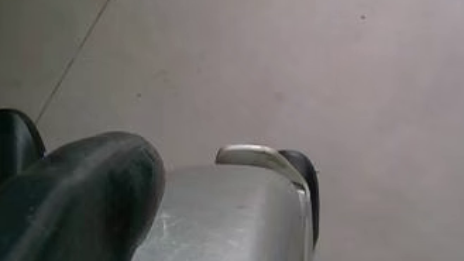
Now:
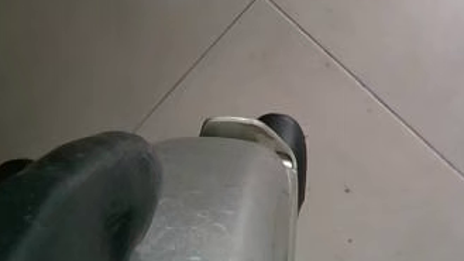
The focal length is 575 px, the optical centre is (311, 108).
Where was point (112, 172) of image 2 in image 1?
on the gripper
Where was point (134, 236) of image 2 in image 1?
on the gripper
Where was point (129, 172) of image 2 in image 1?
on the gripper
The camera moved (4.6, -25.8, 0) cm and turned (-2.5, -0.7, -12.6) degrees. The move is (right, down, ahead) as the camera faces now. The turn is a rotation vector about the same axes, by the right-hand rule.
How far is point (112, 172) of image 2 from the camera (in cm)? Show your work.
Match in image 1: it moves with the camera, so can't triangulate
Depth by eye ≈ 8.2 cm
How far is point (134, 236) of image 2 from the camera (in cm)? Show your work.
Match in image 1: it moves with the camera, so can't triangulate
Depth by eye ≈ 9.3 cm
